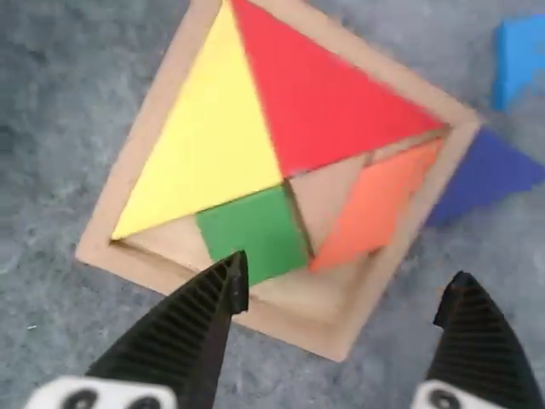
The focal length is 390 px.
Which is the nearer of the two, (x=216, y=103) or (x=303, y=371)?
(x=216, y=103)

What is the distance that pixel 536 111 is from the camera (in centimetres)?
16.7

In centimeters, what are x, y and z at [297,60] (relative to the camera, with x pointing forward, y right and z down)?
(14.0, 1.1, -5.0)

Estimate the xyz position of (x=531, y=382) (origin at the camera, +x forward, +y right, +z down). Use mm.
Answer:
(80, 55, 38)

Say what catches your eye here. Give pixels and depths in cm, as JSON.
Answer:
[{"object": "orange parallelogram", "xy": [379, 205], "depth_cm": 15.5}, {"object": "red triangle", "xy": [324, 102], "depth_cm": 14.4}, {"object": "dark blue triangle", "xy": [490, 170], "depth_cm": 16.0}, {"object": "green square", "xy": [251, 234], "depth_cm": 14.9}, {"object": "square wooden tray", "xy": [146, 141], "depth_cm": 14.0}, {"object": "yellow triangle", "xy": [209, 145], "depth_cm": 14.2}]

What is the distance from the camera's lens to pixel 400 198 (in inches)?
6.15

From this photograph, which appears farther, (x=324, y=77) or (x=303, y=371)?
(x=303, y=371)

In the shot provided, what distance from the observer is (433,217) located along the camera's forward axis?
0.161 metres

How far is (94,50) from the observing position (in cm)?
14.0

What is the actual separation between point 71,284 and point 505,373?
14.7 centimetres

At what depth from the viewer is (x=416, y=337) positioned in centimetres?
18.2

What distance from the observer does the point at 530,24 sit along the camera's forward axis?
150mm

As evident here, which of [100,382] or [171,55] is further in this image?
[171,55]

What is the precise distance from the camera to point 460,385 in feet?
0.255

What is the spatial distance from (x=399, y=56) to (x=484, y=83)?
0.130 feet

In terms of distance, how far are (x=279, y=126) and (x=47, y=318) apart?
0.391 feet

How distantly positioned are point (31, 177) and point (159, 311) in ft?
0.282

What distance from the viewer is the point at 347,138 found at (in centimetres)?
14.8
